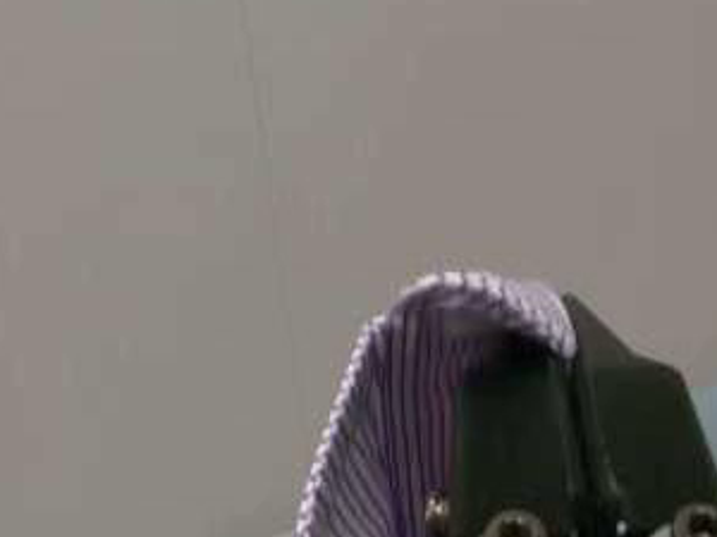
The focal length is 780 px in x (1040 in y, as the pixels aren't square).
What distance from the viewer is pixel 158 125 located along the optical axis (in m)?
0.641

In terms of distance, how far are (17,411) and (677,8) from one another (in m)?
0.651

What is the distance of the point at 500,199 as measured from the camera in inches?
28.35

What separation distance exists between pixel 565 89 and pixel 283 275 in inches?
11.72

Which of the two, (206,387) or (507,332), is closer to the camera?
(507,332)

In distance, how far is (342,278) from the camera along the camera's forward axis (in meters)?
0.684

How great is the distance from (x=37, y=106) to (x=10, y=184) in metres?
0.047

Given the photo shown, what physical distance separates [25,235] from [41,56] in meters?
0.099

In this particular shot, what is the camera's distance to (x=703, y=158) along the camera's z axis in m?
0.769

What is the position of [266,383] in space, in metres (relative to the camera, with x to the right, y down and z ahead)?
(-0.075, 0.074, 0.669)

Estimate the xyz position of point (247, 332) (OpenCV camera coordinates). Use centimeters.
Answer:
(-9.0, 4.2, 66.4)

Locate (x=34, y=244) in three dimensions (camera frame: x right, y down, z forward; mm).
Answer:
(-234, -11, 615)

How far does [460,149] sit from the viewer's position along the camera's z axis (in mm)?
710

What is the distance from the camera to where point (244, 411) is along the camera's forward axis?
0.663 meters

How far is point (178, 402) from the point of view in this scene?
0.644 metres

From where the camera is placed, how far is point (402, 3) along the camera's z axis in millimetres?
694

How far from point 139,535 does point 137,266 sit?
0.159 meters

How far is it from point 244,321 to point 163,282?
0.220ft

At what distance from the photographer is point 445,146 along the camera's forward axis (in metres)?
0.706

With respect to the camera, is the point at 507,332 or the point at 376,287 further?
the point at 376,287

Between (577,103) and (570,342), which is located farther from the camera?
(577,103)
